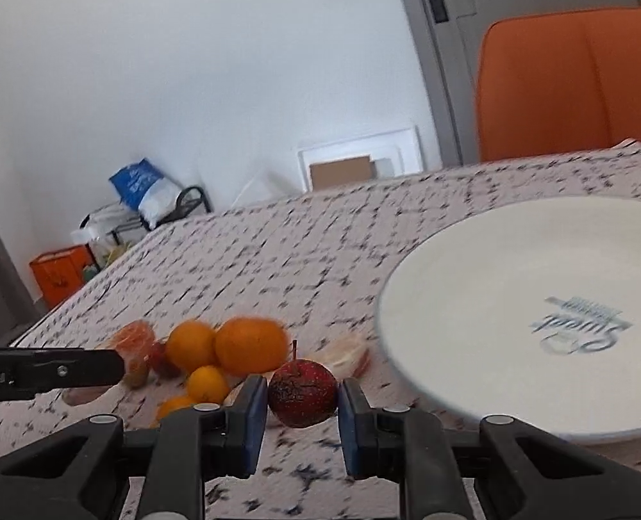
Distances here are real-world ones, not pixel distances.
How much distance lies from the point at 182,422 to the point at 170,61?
1.997 metres

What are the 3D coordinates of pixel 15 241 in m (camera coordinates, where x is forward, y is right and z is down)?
(2.428, -1.805, -0.124)

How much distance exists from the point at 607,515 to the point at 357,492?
0.489ft

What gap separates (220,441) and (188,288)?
1.121 ft

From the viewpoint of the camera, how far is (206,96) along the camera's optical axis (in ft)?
6.002

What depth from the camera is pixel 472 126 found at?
160.3 centimetres

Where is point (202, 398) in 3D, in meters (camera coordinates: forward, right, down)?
(0.253, -0.066, 0.077)

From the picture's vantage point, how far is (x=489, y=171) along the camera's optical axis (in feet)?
1.574

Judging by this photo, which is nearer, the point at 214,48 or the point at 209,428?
the point at 209,428

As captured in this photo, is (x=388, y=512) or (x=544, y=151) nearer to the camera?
(x=388, y=512)

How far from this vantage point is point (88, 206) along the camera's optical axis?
7.320 feet

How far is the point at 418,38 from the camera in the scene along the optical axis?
1.513m

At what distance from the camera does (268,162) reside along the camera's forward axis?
1901 millimetres

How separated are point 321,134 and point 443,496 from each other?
5.909 ft

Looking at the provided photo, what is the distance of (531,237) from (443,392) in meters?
0.154

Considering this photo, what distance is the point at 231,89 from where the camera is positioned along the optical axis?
179.4 cm

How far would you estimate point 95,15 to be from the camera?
1750 mm

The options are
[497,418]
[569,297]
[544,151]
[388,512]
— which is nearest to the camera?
[497,418]

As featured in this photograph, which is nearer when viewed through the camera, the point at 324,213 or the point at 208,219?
the point at 324,213

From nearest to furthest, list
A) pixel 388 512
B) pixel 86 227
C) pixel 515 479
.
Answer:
pixel 515 479, pixel 388 512, pixel 86 227

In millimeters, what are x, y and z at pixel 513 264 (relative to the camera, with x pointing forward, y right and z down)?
(283, 121, 2)

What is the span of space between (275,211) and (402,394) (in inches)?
14.05

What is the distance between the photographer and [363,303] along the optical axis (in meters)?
0.317
